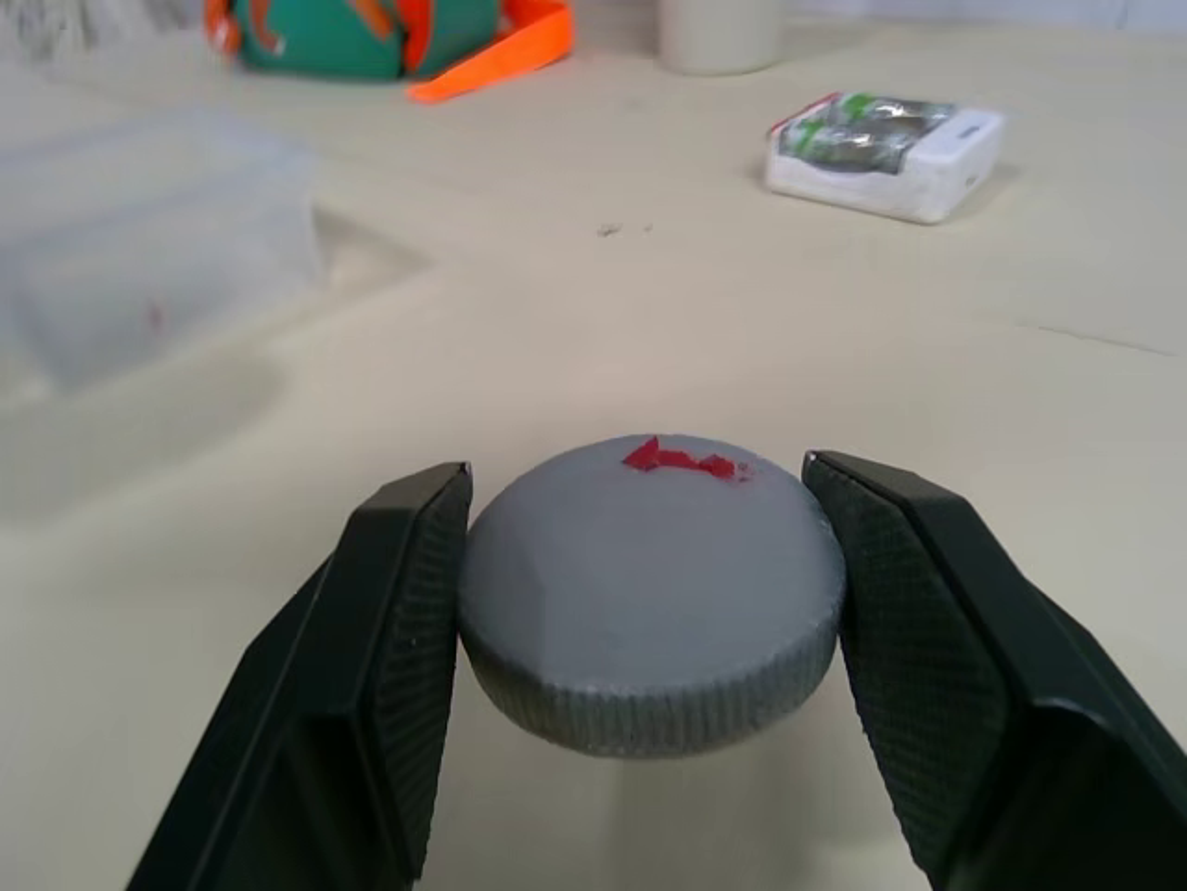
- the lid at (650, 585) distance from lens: 8.1 cm
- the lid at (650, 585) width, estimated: 4.3 cm
